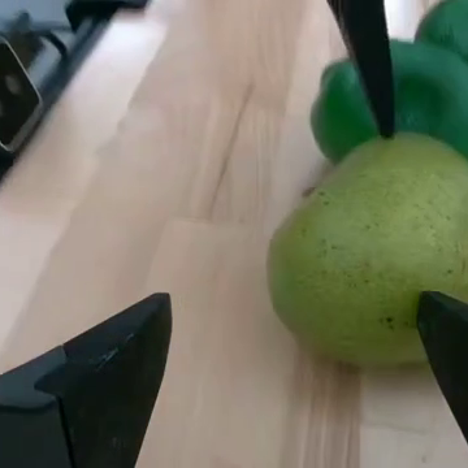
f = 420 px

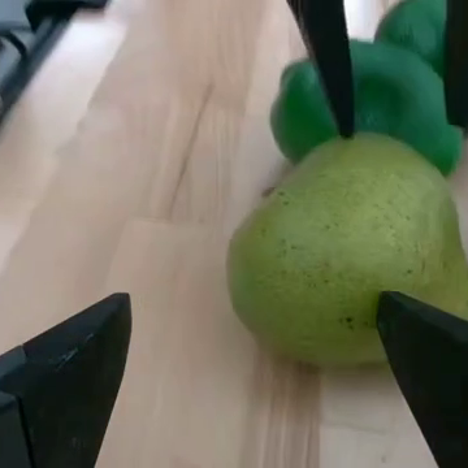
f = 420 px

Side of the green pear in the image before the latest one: right.
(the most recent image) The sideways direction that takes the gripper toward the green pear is right.
